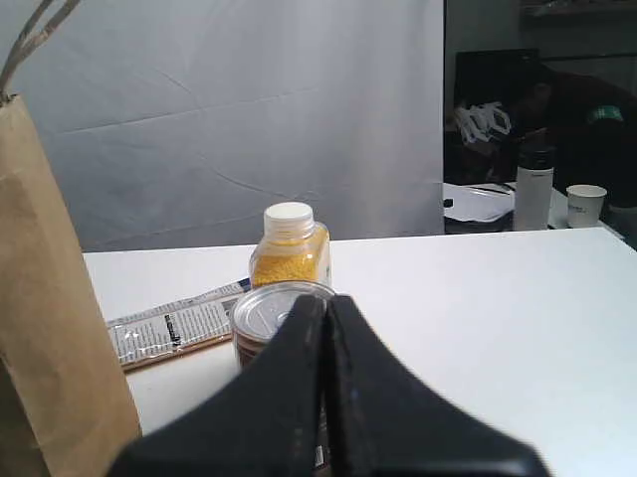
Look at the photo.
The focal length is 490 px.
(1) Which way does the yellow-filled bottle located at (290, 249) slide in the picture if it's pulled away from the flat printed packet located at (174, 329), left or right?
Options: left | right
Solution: right
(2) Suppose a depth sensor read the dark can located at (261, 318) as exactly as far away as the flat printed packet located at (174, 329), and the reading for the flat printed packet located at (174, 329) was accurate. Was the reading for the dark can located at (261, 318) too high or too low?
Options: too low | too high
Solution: too high
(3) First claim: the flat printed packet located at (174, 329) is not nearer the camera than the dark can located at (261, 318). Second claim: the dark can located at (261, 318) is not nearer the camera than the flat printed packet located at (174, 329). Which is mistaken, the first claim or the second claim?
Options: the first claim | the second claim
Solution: the second claim
